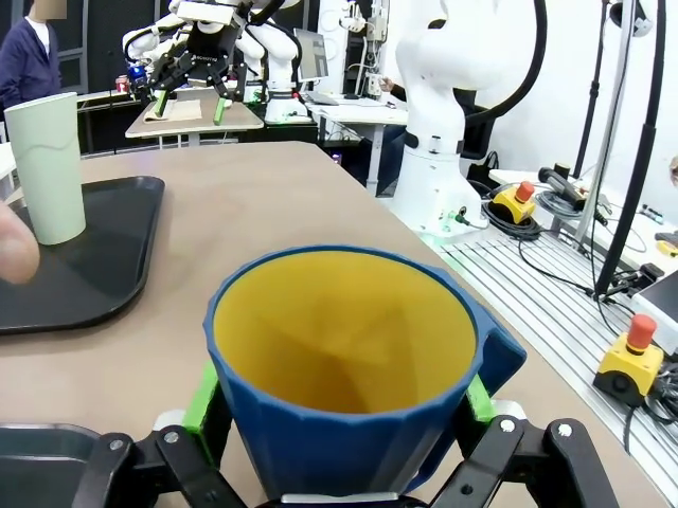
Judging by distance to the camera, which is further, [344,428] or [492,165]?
[492,165]

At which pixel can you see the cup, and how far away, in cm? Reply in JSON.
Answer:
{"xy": [319, 446], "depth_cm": 7.7}

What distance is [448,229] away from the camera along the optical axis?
71.7 cm

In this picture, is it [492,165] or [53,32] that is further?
[492,165]

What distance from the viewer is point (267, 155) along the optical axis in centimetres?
68.5

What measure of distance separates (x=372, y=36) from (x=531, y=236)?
13.791ft

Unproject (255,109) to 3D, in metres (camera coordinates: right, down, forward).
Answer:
(-0.444, -0.816, 1.934)

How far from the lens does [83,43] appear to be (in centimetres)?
318.7

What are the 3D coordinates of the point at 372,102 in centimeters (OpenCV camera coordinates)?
(22.5, -103.6, 236.0)

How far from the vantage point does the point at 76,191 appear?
351 millimetres

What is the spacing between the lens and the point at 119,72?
141.25 inches

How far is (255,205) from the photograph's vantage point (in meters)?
0.47

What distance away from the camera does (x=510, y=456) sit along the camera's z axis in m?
0.08

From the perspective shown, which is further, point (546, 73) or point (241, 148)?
point (546, 73)

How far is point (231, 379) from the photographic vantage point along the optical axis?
81mm

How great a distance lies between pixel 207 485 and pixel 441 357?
8.1 centimetres

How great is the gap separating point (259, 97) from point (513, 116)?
208.3 centimetres

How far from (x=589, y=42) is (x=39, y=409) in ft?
10.03
